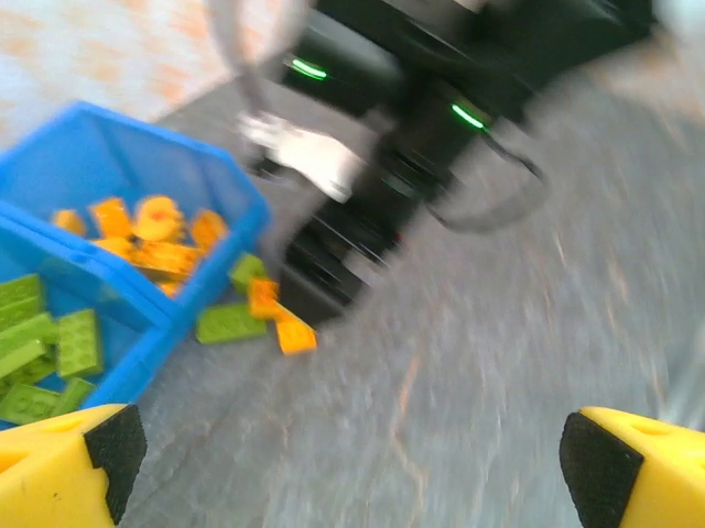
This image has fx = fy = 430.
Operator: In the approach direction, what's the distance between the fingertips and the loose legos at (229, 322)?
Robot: 28.2 centimetres
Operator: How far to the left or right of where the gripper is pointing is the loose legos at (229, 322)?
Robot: left: 11.9 centimetres
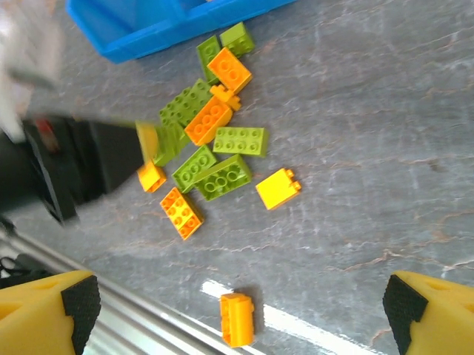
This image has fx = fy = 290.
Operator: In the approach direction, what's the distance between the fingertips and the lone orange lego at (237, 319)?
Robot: 13.7 centimetres
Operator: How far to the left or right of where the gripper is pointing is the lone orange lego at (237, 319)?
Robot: left: 0.3 centimetres
